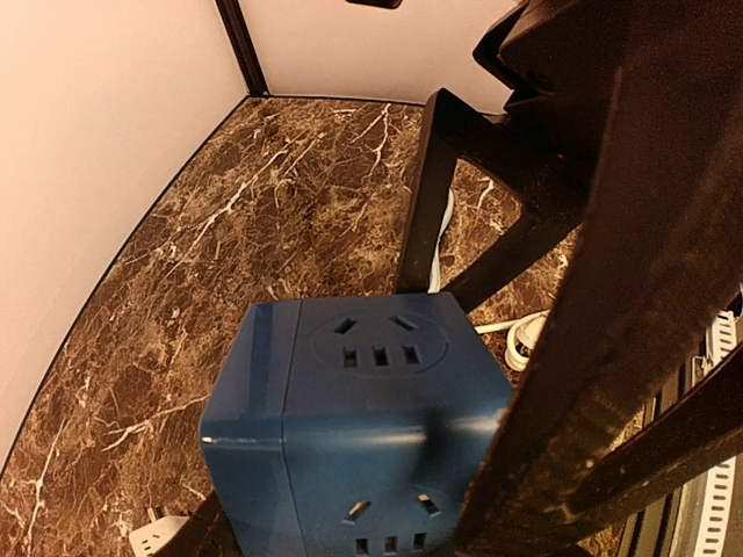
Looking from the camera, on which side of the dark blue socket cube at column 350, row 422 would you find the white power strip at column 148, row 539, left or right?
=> left
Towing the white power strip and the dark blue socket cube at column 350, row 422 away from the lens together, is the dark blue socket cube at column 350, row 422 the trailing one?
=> yes
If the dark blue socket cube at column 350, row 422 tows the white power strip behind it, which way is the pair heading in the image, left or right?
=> right
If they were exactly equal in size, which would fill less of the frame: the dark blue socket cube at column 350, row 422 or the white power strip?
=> the white power strip
